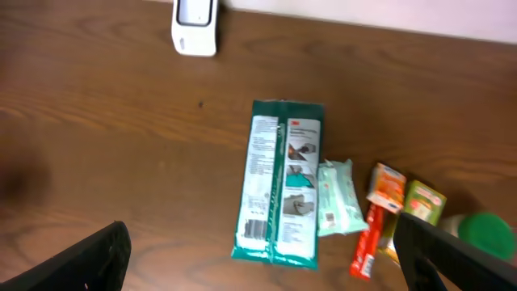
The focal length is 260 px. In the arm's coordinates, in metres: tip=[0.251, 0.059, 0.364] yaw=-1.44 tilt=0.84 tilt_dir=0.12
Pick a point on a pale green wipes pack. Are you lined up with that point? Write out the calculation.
Pale green wipes pack: pixel (338, 198)
Going straight down, the gripper lands at: (254, 253)
Offset right in the image: about 0.144 m
Offset up in the image: about 0.089 m
Image right, in the arm's axes = (cos(yaw), sin(yaw)) = (cos(-1.44), sin(-1.44)) = (0.130, -0.991)
Image up, in the arm's axes = (-sin(yaw), cos(yaw)) = (0.991, 0.130)
Move = offset right * image right + offset up * image up = 0.144 * (0.130, -0.991) + 0.089 * (0.991, 0.130) = (0.107, -0.131) m
Target = tip + move = (0.251, 0.059) + (0.107, -0.131) = (0.358, -0.072) m
Distance to move = sqrt(0.107^2 + (-0.131)^2) = 0.169 m
Lined up (within 0.02 m)? 0.169 >= 0.02, so no
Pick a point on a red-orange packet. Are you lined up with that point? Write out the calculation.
Red-orange packet: pixel (376, 218)
Going straight down, the gripper lands at: (254, 253)
Offset right in the image: about 0.206 m
Offset up in the image: about 0.057 m
Image right, in the arm's axes = (cos(yaw), sin(yaw)) = (cos(-1.44), sin(-1.44)) = (0.130, -0.991)
Image up, in the arm's axes = (-sin(yaw), cos(yaw)) = (0.991, 0.130)
Move = offset right * image right + offset up * image up = 0.206 * (0.130, -0.991) + 0.057 * (0.991, 0.130) = (0.083, -0.197) m
Target = tip + move = (0.251, 0.059) + (0.083, -0.197) = (0.334, -0.138) m
Distance to move = sqrt(0.083^2 + (-0.197)^2) = 0.214 m
Lined up (within 0.02 m)? 0.214 >= 0.02, so no
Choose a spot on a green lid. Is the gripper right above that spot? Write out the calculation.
Green lid: pixel (485, 234)
Going straight down, the gripper lands at: (254, 253)
Offset right in the image: about 0.328 m
Offset up in the image: about 0.026 m
Image right, in the arm's axes = (cos(yaw), sin(yaw)) = (cos(-1.44), sin(-1.44)) = (0.130, -0.991)
Image up, in the arm's axes = (-sin(yaw), cos(yaw)) = (0.991, 0.130)
Move = offset right * image right + offset up * image up = 0.328 * (0.130, -0.991) + 0.026 * (0.991, 0.130) = (0.068, -0.322) m
Target = tip + move = (0.251, 0.059) + (0.068, -0.322) = (0.319, -0.263) m
Distance to move = sqrt(0.068^2 + (-0.322)^2) = 0.329 m
Lined up (within 0.02 m)? 0.329 >= 0.02, so no
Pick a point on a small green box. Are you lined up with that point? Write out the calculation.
Small green box: pixel (423, 203)
Going straight down, the gripper lands at: (254, 253)
Offset right in the image: about 0.281 m
Offset up in the image: about 0.079 m
Image right, in the arm's axes = (cos(yaw), sin(yaw)) = (cos(-1.44), sin(-1.44)) = (0.130, -0.991)
Image up, in the arm's axes = (-sin(yaw), cos(yaw)) = (0.991, 0.130)
Move = offset right * image right + offset up * image up = 0.281 * (0.130, -0.991) + 0.079 * (0.991, 0.130) = (0.115, -0.268) m
Target = tip + move = (0.251, 0.059) + (0.115, -0.268) = (0.366, -0.209) m
Distance to move = sqrt(0.115^2 + (-0.268)^2) = 0.292 m
Lined up (within 0.02 m)? 0.292 >= 0.02, so no
